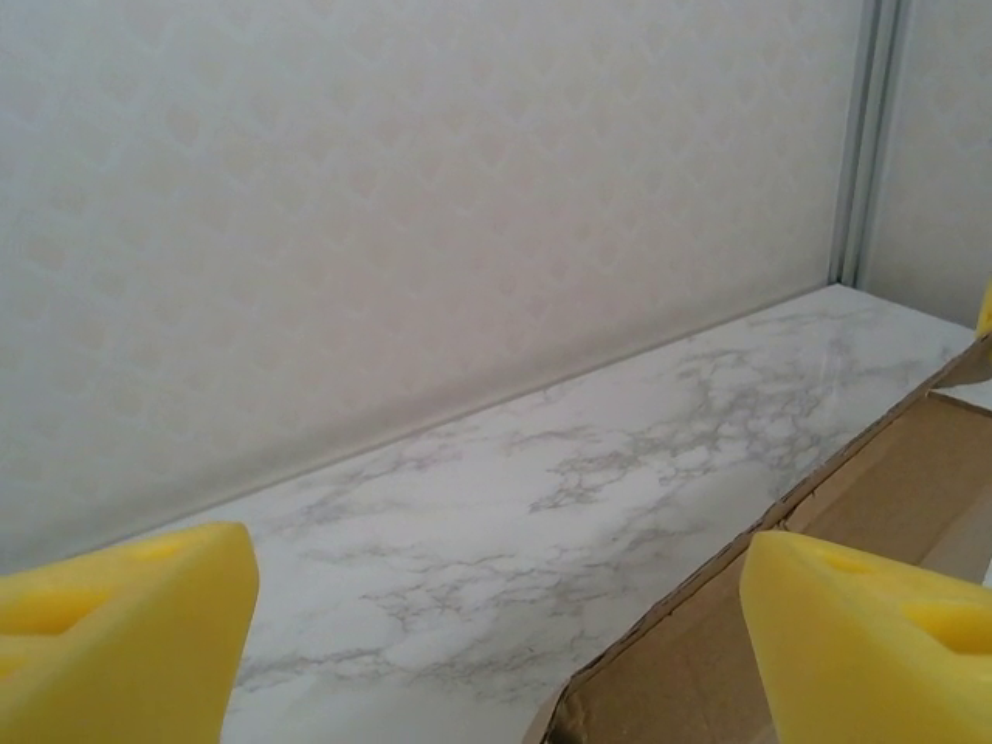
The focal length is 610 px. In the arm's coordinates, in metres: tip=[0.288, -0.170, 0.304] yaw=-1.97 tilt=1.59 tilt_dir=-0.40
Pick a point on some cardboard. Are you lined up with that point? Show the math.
Cardboard: pixel (904, 495)
Spot straight below the gripper: below the picture
Error right in the picture ~ 0.163 m
Error up in the picture ~ 0.144 m
Picture right, in the arm's axes = (cos(yaw), sin(yaw)) = (cos(-1.97), sin(-1.97)) = (-0.389, -0.921)
Picture up, in the arm's axes = (-sin(yaw), cos(yaw)) = (0.921, -0.389)
Move = error right * picture right + error up * picture up = 0.163 * (-0.389, -0.921) + 0.144 * (0.921, -0.389) = (0.069, -0.206) m
Goal = tip + move = (0.288, -0.170) + (0.069, -0.206) = (0.357, -0.376) m
Length of the move = sqrt(0.069**2 + (-0.206)**2) = 0.217 m
Lined up (within 0.02 m)? 0.217 >= 0.02, so no
